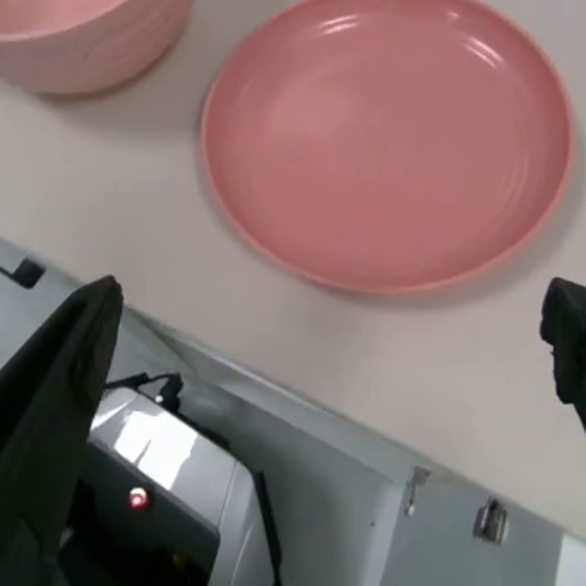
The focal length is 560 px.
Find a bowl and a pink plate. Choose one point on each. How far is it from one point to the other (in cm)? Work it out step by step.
Bowl: pixel (62, 45), depth ≈ 23.2 cm
Pink plate: pixel (389, 131), depth ≈ 27.9 cm
Difference across the image ≈ 14.7 cm
Depth difference = 27.9 - 23.2 = 4.7 cm
Total distance = √(difference across the image² + depth difference²) = √(14.7² + 4.7²) = 15.4 cm
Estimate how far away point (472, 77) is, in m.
0.274
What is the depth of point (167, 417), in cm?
80.6
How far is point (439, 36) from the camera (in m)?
0.279
